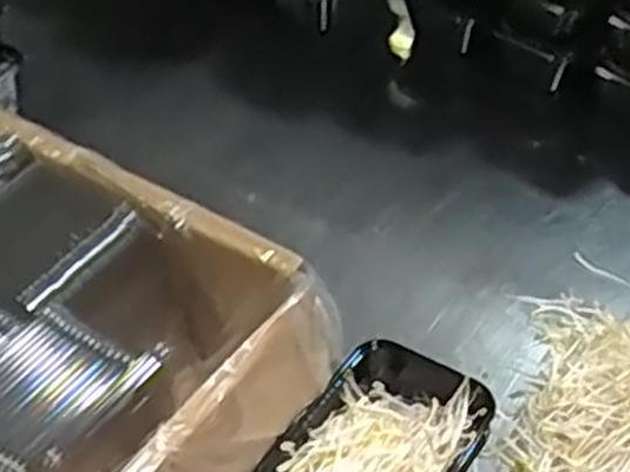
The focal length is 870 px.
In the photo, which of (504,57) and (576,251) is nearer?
(576,251)

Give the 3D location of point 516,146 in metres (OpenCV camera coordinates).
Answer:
(0.242, -0.107, 1.044)

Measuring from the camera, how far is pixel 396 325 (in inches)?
33.03

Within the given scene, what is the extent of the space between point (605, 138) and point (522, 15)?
6.52 inches

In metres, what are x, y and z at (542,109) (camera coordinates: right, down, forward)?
(0.264, -0.148, 1.010)

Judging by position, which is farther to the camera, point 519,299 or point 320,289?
point 519,299

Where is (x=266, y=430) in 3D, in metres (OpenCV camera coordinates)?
(-0.033, 0.134, 0.601)

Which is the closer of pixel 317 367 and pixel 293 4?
pixel 317 367

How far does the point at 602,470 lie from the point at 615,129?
0.445m

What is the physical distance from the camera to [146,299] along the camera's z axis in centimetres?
75.0

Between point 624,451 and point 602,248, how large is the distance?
24.8 cm

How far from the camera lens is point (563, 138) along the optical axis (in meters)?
1.015

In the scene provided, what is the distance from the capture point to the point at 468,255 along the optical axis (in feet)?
2.974

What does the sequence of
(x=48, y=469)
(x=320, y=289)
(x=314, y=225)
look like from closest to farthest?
(x=48, y=469)
(x=320, y=289)
(x=314, y=225)

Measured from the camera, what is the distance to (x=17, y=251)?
0.977 m

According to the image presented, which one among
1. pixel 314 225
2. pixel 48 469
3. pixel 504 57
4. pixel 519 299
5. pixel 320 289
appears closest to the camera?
pixel 48 469

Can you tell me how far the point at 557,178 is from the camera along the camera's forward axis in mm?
1029

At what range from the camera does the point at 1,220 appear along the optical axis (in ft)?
3.180

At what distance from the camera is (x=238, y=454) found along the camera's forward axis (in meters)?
0.587

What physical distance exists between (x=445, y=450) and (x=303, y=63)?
0.663 meters

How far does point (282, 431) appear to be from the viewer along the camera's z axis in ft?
2.038

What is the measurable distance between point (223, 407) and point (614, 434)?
0.331m

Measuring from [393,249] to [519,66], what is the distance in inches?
10.77
